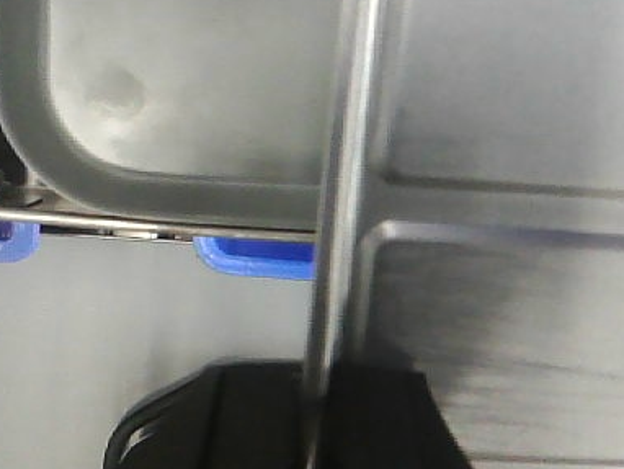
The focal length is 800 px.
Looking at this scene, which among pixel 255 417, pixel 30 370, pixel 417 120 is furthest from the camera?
pixel 30 370

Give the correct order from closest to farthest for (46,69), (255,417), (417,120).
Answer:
(255,417), (417,120), (46,69)

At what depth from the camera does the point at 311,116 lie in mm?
237

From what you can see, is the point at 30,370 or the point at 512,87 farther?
the point at 30,370

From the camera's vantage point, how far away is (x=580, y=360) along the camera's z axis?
0.447ft

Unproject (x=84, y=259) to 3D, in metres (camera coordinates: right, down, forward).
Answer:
(-0.271, 0.029, 0.965)

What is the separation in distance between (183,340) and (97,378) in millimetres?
110

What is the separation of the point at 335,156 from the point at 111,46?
12.7 centimetres

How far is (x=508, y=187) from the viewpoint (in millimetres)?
128

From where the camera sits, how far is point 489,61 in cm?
12.3

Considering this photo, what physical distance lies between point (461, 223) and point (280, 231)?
0.11 m

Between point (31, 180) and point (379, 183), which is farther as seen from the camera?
point (31, 180)

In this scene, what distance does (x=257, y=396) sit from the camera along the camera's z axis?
0.341 ft

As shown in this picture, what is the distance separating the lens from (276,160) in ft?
0.78

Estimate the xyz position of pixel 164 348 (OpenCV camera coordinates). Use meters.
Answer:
(-0.178, 0.138, 0.977)

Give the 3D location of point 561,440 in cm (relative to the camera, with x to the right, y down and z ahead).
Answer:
(4.3, 3.5, 14.0)

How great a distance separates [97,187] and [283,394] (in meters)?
0.14

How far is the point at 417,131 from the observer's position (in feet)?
0.41

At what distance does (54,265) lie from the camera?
0.97 m

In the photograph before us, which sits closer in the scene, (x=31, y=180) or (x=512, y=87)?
(x=512, y=87)

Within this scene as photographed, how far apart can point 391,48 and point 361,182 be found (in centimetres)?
2.0

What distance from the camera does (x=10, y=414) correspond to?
940mm
